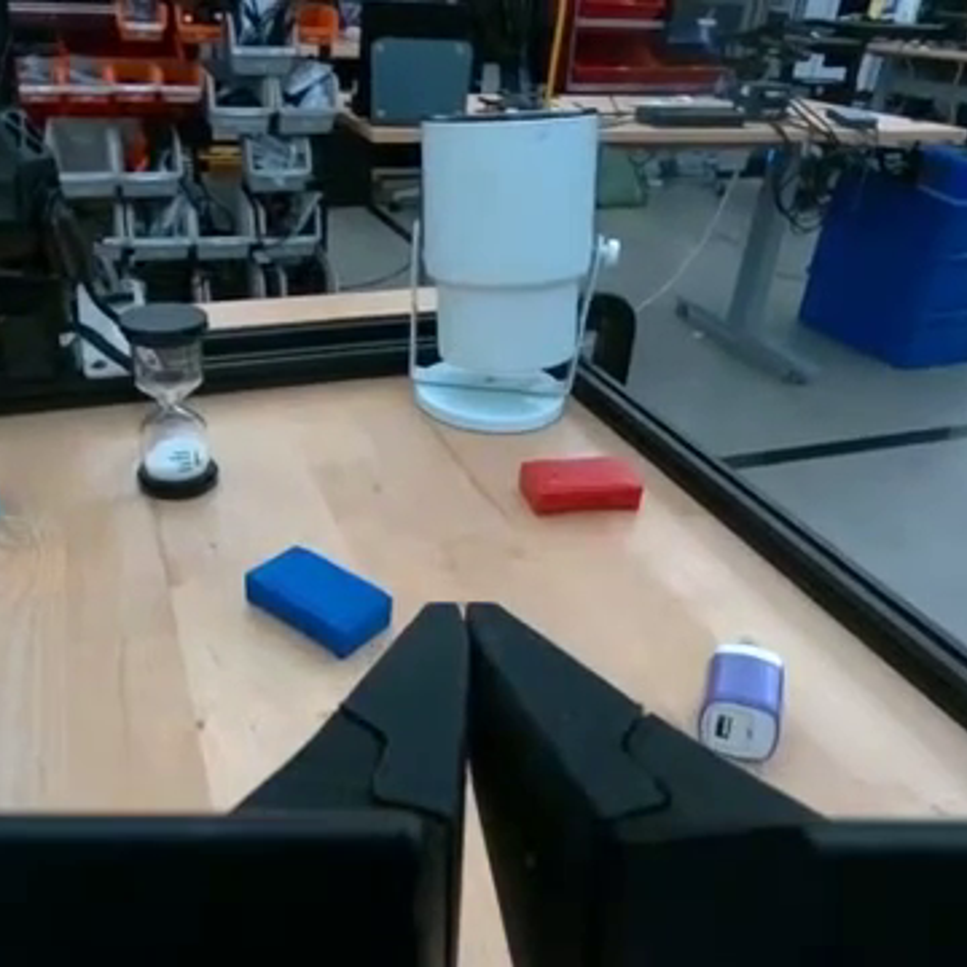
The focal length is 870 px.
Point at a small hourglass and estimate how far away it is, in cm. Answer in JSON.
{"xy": [165, 326], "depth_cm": 44.9}
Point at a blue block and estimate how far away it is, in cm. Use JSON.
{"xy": [326, 603], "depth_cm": 39.0}
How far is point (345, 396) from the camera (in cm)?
61.0
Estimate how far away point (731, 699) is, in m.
0.330
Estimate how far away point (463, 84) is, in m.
2.014
